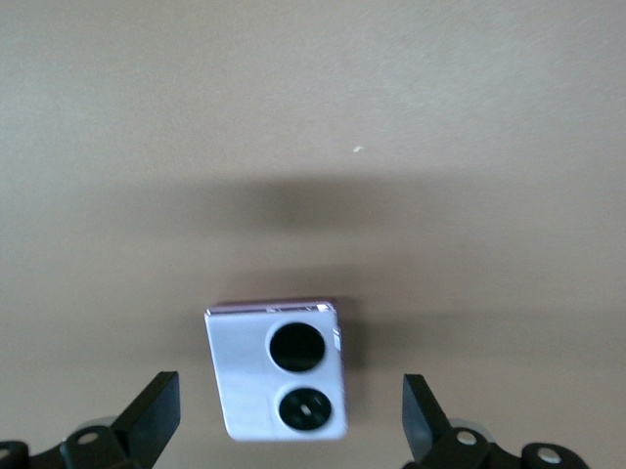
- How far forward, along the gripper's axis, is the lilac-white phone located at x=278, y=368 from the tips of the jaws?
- Roughly 5 centimeters.
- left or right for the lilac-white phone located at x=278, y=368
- Left.
